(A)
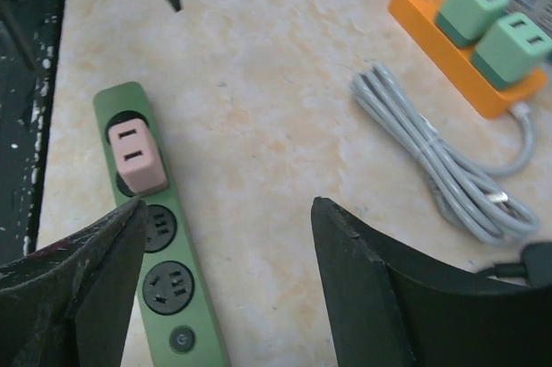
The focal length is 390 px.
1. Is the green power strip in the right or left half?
Left.
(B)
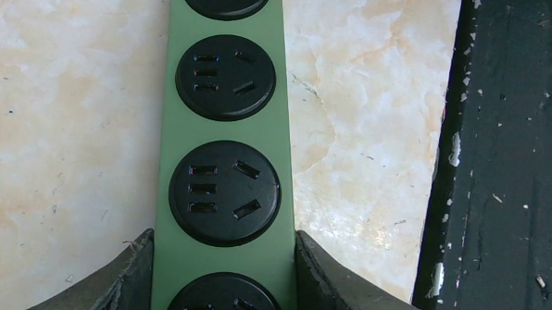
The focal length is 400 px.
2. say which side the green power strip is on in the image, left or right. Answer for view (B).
Left.
